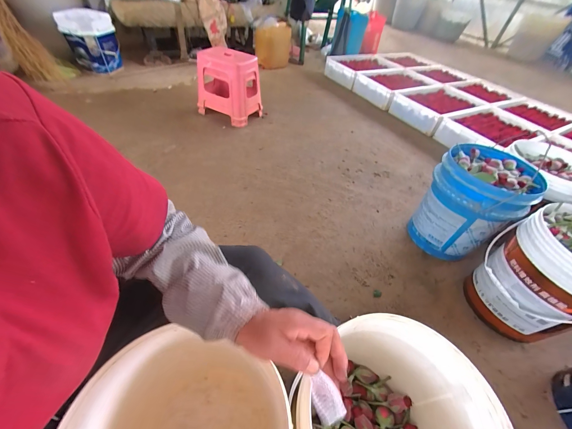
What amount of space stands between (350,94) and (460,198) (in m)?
1.44

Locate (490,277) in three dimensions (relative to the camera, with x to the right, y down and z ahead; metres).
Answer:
(0.646, 0.199, 0.781)

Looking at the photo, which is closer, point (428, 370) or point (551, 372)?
point (428, 370)

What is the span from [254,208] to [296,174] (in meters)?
0.30

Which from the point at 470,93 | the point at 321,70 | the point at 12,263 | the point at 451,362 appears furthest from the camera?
the point at 321,70

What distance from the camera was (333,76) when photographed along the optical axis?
2.15 m

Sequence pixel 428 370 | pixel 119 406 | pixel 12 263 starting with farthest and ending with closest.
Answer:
pixel 119 406 > pixel 428 370 > pixel 12 263

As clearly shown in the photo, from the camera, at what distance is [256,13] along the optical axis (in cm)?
179.9

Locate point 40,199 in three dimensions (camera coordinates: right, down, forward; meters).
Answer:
(-0.172, -0.011, 0.173)

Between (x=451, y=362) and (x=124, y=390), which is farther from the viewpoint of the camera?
(x=124, y=390)

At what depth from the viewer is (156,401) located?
1.818 ft

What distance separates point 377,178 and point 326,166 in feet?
0.92

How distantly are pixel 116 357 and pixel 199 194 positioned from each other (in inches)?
35.33

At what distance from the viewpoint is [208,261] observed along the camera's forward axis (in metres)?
0.37

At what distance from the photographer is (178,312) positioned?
1.109 ft

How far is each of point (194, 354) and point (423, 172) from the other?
1.41 metres

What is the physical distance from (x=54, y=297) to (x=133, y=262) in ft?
0.49

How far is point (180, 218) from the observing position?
0.40 m

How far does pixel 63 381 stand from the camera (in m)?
0.23

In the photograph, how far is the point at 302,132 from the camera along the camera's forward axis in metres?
1.61

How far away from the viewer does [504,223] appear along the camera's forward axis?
83.0 centimetres

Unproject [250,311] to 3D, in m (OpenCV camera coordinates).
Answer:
(-0.044, 0.120, 0.308)

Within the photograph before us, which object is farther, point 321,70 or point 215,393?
point 321,70
